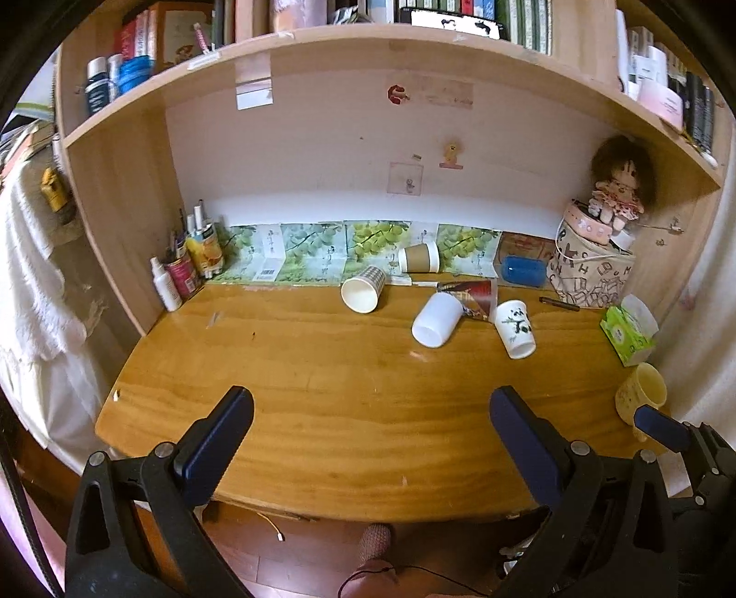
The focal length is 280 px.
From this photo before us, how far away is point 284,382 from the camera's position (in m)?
0.413

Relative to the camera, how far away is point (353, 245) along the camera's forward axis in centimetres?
64.1

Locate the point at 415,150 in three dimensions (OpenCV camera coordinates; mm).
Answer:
(90, -307, 488)

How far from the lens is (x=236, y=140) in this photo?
473 millimetres

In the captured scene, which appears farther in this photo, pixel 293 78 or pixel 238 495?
pixel 293 78

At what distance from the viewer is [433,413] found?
0.374 metres

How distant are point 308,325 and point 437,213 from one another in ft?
1.167

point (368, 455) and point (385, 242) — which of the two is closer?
point (368, 455)

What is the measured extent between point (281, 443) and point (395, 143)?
549 mm

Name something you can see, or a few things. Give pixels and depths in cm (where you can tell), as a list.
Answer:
- panda cup (516, 328): 42.2 cm
- wooden desk (322, 414): 37.4 cm
- yellow mug (642, 393)
- plain white cup (436, 319): 44.4 cm
- brown-sleeved paper cup (420, 258): 58.2 cm
- checkered paper cup (364, 289): 50.7 cm

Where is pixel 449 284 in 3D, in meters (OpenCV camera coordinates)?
(0.145, -0.042, 0.498)

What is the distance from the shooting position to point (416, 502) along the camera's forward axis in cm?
28.1

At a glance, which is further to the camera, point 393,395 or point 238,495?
point 393,395

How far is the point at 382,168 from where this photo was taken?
51.7 centimetres

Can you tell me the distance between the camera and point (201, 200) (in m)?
0.562

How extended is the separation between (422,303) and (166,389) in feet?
1.666

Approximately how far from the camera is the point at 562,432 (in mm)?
329

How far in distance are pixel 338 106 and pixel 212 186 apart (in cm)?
34.1
